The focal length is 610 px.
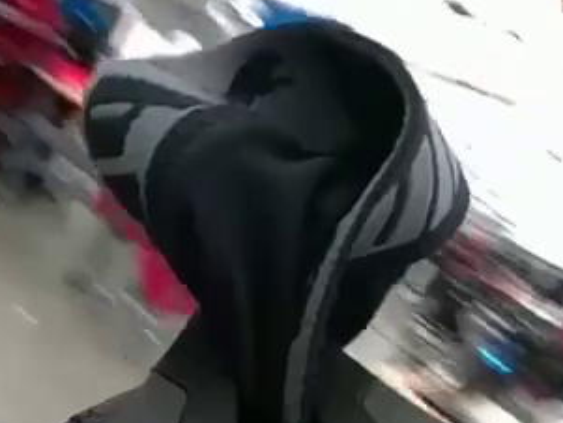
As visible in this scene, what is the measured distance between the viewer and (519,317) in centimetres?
329.7

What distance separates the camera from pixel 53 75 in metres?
4.213

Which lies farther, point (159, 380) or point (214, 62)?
point (214, 62)

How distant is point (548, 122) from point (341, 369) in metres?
3.481

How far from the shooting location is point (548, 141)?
3.277 metres

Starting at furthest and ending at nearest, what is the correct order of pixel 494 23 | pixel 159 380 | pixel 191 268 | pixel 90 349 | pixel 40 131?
1. pixel 40 131
2. pixel 494 23
3. pixel 90 349
4. pixel 191 268
5. pixel 159 380

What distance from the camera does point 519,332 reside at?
10.780 ft

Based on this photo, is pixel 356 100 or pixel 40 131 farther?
pixel 40 131

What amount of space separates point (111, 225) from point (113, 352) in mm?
849

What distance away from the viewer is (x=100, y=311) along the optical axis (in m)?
3.280

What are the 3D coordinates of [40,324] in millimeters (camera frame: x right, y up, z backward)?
(-1175, -552, -2807)

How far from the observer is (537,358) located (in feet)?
10.616

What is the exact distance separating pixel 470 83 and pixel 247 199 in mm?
3520

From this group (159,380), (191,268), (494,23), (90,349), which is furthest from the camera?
(494,23)

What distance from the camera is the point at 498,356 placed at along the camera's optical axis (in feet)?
10.796

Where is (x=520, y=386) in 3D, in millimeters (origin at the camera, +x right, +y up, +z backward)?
(1180, -878, -3224)

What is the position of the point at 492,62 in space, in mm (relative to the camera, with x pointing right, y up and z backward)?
(1076, 771, -3346)

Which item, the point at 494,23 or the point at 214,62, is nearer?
the point at 214,62

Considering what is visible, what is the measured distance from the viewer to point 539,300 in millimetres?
3274

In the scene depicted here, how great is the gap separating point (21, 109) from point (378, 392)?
4616 millimetres

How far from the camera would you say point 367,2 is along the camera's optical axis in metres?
3.600
